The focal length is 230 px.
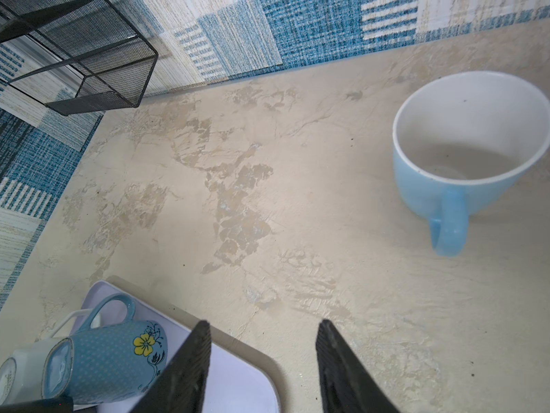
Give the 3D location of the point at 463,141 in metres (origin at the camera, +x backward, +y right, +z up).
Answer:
(-0.216, 0.169, 0.055)

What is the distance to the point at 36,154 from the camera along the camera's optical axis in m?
0.612

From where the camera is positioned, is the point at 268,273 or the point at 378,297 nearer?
the point at 378,297

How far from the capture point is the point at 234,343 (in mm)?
277

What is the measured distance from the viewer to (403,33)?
342 mm

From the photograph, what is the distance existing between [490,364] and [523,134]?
6.44 inches

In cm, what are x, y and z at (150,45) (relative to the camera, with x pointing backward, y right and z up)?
(-44.0, -24.5, 29.5)

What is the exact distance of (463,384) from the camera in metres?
0.194

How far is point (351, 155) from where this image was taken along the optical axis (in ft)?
0.996

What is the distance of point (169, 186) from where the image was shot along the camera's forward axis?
1.417ft

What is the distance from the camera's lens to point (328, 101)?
349mm

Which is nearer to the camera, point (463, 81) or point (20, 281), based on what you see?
point (463, 81)

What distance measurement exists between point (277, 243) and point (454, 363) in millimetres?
191

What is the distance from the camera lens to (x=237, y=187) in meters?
0.362

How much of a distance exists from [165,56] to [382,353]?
618 mm

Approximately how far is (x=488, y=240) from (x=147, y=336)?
38.7 centimetres

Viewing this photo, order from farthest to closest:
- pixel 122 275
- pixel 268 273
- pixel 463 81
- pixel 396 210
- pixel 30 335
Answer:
pixel 30 335
pixel 122 275
pixel 268 273
pixel 396 210
pixel 463 81

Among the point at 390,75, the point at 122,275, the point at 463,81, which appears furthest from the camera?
the point at 122,275

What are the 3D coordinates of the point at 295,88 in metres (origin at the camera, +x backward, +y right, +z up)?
(-0.386, 0.033, 0.182)

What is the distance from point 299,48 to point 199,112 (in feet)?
0.743

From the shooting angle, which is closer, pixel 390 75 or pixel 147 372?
pixel 147 372

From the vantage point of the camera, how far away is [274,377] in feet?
0.812

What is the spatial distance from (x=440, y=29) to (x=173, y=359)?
451mm
